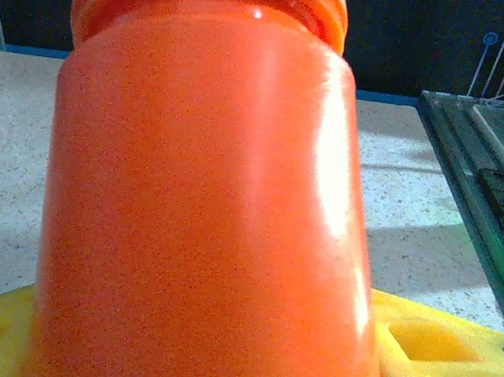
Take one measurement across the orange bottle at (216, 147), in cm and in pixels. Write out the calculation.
True span ≈ 4.6 cm
Opposite edges: (51, 147), (357, 147)
Span in the image = 357 − 51 = 306 px
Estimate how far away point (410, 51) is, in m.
0.601
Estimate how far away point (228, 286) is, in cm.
4.9
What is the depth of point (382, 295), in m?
0.076
